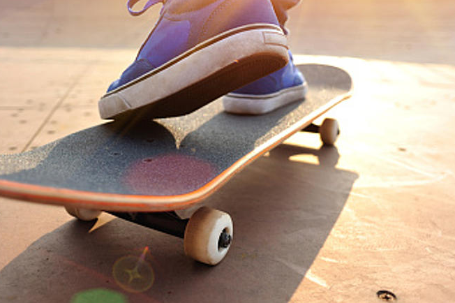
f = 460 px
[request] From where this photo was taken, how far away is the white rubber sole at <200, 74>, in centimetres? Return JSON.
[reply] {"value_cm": 53.1}
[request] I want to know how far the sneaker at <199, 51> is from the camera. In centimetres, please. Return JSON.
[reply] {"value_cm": 54.4}
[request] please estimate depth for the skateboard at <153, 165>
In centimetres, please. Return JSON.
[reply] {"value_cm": 54.1}
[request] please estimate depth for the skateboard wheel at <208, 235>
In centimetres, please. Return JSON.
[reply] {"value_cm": 51.1}
